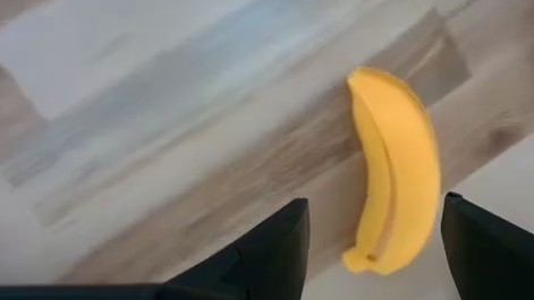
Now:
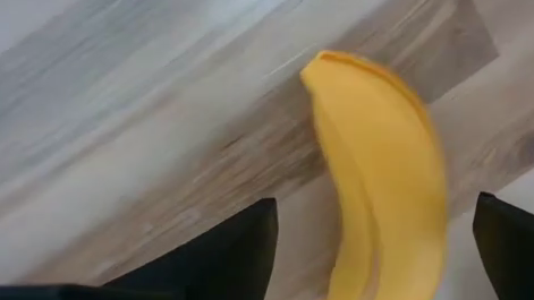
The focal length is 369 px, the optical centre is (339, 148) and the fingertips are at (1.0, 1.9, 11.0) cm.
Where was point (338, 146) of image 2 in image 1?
[374, 134]
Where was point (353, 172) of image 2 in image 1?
[382, 154]
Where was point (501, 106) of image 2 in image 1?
[475, 111]
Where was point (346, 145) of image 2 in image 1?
[380, 134]
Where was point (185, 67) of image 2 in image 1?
[263, 78]
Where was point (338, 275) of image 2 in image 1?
[363, 227]
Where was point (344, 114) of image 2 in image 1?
[378, 112]
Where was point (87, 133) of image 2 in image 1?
[190, 121]
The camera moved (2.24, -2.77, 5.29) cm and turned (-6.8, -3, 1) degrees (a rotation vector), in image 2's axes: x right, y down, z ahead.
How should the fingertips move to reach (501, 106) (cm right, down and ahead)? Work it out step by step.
Match in image 1: (475, 111)
Lens distortion: small
Corrected for the turn = (475, 111) rotated by (6.8, 3, -1) degrees = (499, 62)
Parallax in y = 62 − 106 = -44 px
Pixels from centre = 62 − 148 = -86 px
Depth = (focal length × move down − pixels from centre × move ahead) ÷ parallax = (369 × (-2.77) − (-86) × 5.29) ÷ (-44) = (-1022.13 − (-454.94)) ÷ (-44) = -567.19 ÷ (-44) = 12.9 cm
Right of the camera = (x − centre x) × depth ÷ focal length = (501 − 339) × 12.9 ÷ 369 = 5.7 cm
Down from the camera = (y − centre y) × depth ÷ focal length = (106 − 148) × 12.9 ÷ 369 = -1.5 cm
Offset = (right, down, depth) − fingertips = (5.7, -1.5, 12.9) − (1.0, 1.9, 11.0) = (4.7, -3.4, 1.9) cm
If I closed now, would that point be between the fingertips? no
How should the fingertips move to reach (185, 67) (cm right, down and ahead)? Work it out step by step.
Match in image 1: (263, 78)
Lens distortion: small
Corrected for the turn = (263, 78) rotated by (6.8, 3, -1) degrees = (279, 33)
Parallax in x = 279 − 185 = 94 px
Pixels from centre = 279 − 339 = -60 px
Depth = (focal length × move right − pixels from centre × move ahead) ÷ parallax = (369 × 2.24 − (-60) × 5.29) ÷ 94 = (826.56 − (-317.4)) ÷ 94 = 1143.96 ÷ 94 = 12.2 cm
Right of the camera = (x − centre x) × depth ÷ focal length = (185 − 339) × 12.2 ÷ 369 = -5.1 cm
Down from the camera = (y − centre y) × depth ÷ focal length = (67 − 148) × 12.2 ÷ 369 = -2.7 cm
Offset = (right, down, depth) − fingertips = (-5.1, -2.7, 12.2) − (1.0, 1.9, 11.0) = (-6.1, -4.6, 1.2) cm
If I closed now, would that point be between the fingertips? no
